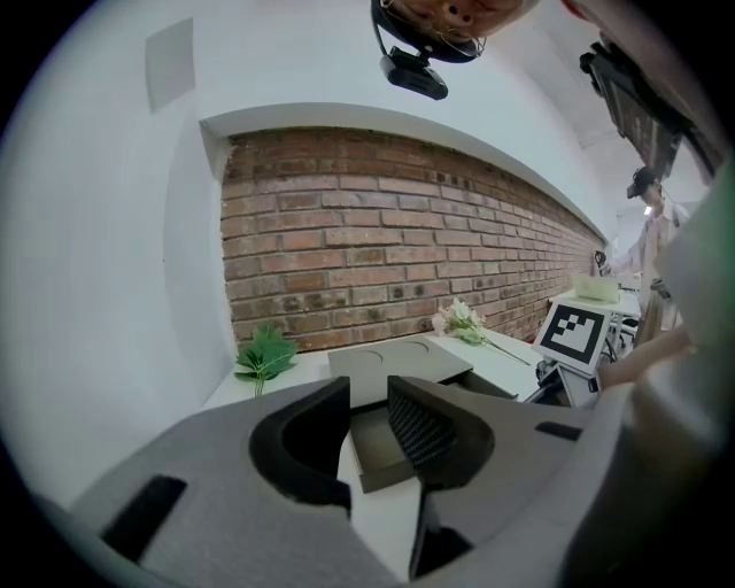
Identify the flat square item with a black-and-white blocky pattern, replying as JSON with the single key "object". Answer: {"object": "fiducial marker"}
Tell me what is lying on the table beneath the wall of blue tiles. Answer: The wall is made of reddish-brown bricks, not blue tiles, and on the table below it are a grey box, green leaves and pale flowers.
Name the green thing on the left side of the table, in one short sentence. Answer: It is a sprig of green leaves.
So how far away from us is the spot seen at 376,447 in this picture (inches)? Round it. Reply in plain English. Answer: Close to 7 inches.
